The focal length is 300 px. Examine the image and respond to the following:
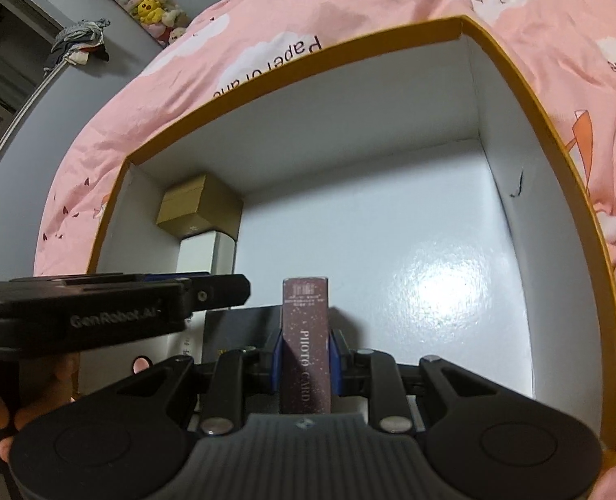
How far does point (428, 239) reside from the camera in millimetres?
202

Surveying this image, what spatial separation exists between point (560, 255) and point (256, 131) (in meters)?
0.208

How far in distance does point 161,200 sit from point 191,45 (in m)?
0.332

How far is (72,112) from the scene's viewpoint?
1.053 meters

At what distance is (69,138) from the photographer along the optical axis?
106.1cm

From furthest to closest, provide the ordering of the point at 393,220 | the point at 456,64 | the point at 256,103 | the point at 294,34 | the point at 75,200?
the point at 75,200
the point at 294,34
the point at 393,220
the point at 256,103
the point at 456,64

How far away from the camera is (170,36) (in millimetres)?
1408

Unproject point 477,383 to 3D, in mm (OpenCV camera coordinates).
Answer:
(45, 35, 66)

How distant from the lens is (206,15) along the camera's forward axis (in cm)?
67.2

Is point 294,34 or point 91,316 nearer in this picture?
point 91,316

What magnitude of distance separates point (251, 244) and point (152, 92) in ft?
1.123

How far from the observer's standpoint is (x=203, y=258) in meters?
0.252

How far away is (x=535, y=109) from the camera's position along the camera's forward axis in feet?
0.298

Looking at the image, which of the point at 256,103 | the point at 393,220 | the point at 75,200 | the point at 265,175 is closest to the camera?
the point at 256,103

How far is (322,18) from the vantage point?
11.13 inches

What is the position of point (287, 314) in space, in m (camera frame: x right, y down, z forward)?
(-0.010, 0.030, 0.137)

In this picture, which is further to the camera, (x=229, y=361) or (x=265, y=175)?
(x=265, y=175)

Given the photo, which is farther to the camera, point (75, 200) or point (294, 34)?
point (75, 200)

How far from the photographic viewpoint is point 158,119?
0.396 metres

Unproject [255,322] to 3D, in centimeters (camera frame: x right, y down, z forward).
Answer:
(-3.6, 4.9, 20.3)

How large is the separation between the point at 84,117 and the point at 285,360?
1.667 metres

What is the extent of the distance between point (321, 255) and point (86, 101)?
1.644m

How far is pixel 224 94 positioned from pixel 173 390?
0.182 meters
